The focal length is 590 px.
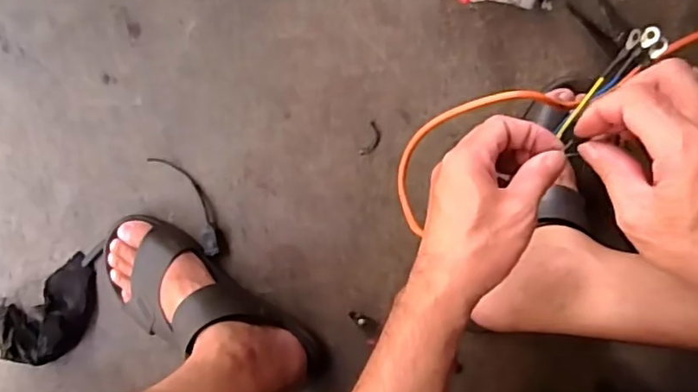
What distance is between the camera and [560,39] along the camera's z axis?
1.975 ft

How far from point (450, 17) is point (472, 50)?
40mm

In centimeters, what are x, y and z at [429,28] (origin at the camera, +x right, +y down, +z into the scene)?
(8.0, -16.7, 60.4)

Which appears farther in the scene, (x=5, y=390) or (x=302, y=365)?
(x=5, y=390)

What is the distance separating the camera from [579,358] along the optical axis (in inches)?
24.07

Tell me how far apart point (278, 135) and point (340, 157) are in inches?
2.74

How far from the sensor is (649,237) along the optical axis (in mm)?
340

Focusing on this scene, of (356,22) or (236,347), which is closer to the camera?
(236,347)

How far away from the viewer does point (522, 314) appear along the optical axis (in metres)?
0.501

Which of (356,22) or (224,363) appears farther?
(356,22)

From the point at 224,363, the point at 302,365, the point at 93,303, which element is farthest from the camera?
the point at 93,303

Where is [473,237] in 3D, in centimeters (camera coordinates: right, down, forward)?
(7.6, 2.6, 36.3)

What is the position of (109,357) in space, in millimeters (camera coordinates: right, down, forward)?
(-267, 179, 630)

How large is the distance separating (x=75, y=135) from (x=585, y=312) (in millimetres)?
526

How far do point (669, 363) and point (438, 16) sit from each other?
1.379 feet

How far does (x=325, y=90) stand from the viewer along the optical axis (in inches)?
24.08

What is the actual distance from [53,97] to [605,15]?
0.571m

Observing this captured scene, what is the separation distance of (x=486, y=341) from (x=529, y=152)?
0.287 m

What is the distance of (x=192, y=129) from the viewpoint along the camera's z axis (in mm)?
621

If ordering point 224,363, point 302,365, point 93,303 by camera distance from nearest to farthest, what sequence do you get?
point 224,363 < point 302,365 < point 93,303

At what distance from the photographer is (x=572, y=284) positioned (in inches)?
18.64

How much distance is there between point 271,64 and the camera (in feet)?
2.010

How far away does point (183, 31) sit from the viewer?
0.612 meters
